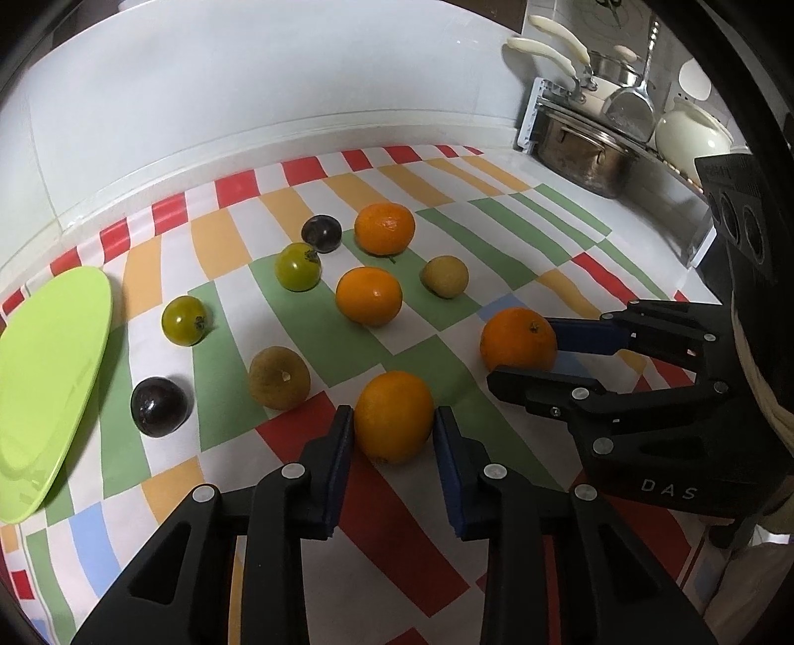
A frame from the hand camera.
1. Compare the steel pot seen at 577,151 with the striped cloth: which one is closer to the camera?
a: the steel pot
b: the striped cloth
b
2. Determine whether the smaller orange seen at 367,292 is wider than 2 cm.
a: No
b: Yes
b
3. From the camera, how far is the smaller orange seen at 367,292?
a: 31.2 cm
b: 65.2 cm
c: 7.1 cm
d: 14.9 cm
d
